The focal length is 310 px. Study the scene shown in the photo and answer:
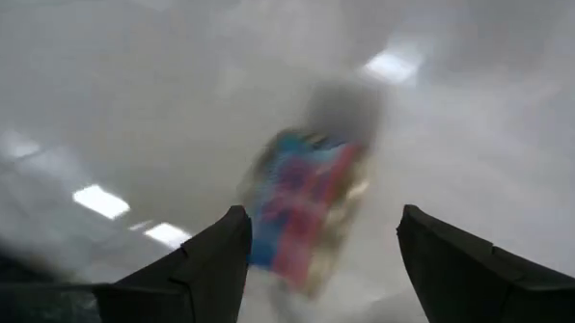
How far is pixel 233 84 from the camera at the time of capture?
189 mm

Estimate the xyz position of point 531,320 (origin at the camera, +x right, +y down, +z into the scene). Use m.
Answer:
(0.042, 0.027, 0.051)

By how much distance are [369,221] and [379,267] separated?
4.6 centimetres

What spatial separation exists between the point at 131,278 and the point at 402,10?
5.69 inches

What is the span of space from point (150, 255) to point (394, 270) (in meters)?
0.25

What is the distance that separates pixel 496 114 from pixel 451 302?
11.1 cm

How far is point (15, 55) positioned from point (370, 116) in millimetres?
263

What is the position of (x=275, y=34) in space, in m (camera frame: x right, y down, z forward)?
(-0.006, -0.066, 0.164)

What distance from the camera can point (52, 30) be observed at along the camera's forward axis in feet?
0.70

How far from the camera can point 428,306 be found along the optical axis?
8.4 cm

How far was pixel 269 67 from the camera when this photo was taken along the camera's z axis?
175mm

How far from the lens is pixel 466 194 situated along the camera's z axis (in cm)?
17.4

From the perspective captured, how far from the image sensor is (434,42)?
14.1cm

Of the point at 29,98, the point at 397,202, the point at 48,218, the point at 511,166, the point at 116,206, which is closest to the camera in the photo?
the point at 511,166

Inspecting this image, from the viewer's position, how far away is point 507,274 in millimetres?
59

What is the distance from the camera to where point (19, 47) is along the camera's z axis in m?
0.23

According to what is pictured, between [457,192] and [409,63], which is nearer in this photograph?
[409,63]

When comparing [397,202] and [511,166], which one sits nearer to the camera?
[511,166]

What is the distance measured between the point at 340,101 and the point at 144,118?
145 mm

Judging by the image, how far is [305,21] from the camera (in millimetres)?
156

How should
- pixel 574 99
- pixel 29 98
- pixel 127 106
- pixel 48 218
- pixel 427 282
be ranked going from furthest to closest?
pixel 48 218 → pixel 29 98 → pixel 127 106 → pixel 574 99 → pixel 427 282

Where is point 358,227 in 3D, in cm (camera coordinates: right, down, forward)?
(4.9, 4.6, 21.5)

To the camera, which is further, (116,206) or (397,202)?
(116,206)
